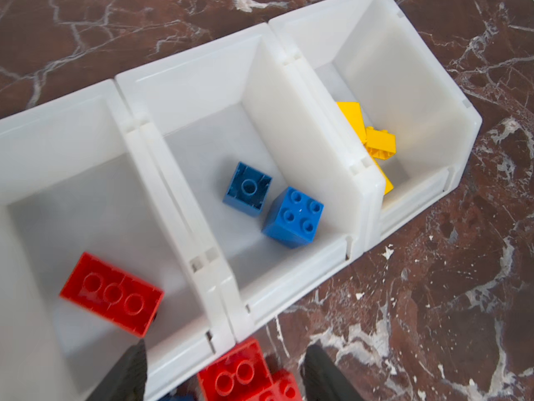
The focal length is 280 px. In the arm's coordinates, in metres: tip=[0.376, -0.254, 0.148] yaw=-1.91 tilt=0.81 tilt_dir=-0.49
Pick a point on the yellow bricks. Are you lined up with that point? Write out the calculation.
Yellow bricks: at (379, 143)
Spot straight below the gripper: (200, 335)
Offset right in the image ≈ 0.174 m
Offset up in the image ≈ 0.155 m
Image right, in the arm's axes = (cos(yaw), sin(yaw)) = (cos(-1.91), sin(-1.91)) = (-0.333, -0.943)
Image up, in the arm's axes = (-sin(yaw), cos(yaw)) = (0.943, -0.333)
Move = offset right · image right + offset up · image up = 0.174 · (-0.333, -0.943) + 0.155 · (0.943, -0.333) = (0.088, -0.216) m
New position = tip + move = (0.376, -0.254) + (0.088, -0.216) = (0.464, -0.470) m
Distance to move = √(0.088² + (-0.216)²) = 0.233 m
Lined up (within 0.02 m)? 0.233 ≥ 0.02, so no
